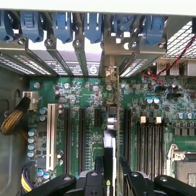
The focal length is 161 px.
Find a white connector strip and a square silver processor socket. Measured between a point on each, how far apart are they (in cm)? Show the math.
White connector strip: at (52, 136), depth ~ 21.0 cm
Square silver processor socket: at (190, 167), depth ~ 22.4 cm
Offset in the image plane ~ 19.6 cm
Depth offset = 22.4 - 21.0 = 1.4 cm
Distance = sqrt(offset in the image plane**2 + depth offset**2) = sqrt(19.6**2 + 1.4**2) = 19.6 cm
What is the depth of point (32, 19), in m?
0.10
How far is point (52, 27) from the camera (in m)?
0.11
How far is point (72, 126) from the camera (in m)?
0.22
